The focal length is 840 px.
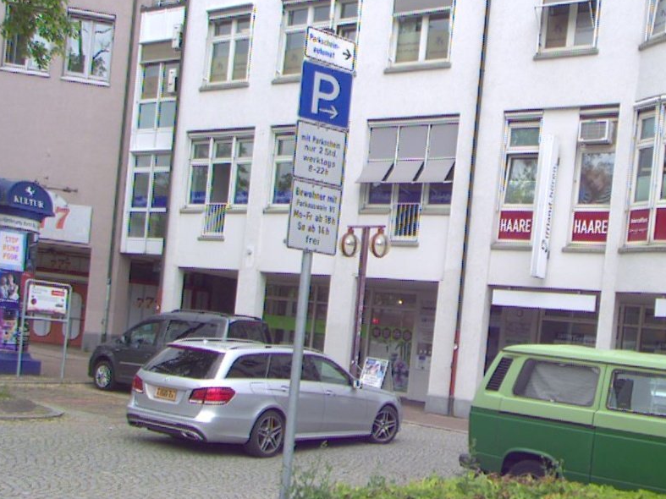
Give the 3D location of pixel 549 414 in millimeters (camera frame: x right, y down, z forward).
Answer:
(2386, 1726, 8891)

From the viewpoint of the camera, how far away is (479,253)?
19.3 metres

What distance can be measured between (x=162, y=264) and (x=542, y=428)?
21402mm

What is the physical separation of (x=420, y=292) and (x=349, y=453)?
11.2m

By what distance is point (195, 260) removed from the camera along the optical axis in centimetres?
2512

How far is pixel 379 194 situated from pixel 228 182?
733 cm

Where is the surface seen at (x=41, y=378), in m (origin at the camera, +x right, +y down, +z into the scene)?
(-6.24, 2.74, 18.86)

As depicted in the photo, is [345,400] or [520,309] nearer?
[345,400]

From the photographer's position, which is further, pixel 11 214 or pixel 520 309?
pixel 520 309

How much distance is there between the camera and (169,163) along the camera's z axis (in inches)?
1177

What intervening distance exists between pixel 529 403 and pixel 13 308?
13.8m

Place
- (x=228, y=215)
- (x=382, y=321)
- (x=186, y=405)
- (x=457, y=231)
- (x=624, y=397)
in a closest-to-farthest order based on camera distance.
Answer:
(x=624, y=397), (x=186, y=405), (x=457, y=231), (x=228, y=215), (x=382, y=321)

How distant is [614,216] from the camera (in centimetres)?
1738

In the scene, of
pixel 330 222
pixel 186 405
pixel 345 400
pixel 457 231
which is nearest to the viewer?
pixel 330 222

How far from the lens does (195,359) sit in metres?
12.4

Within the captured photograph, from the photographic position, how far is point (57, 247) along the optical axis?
2953 cm

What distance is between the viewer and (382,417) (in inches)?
546

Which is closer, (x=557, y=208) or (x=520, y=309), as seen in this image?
(x=557, y=208)

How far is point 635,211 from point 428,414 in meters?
6.49

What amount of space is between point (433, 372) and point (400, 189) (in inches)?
182

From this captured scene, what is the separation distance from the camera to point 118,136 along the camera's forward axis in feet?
96.4

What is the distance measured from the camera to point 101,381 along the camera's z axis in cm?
1826

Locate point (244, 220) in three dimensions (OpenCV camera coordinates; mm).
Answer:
(-2392, -742, 24135)
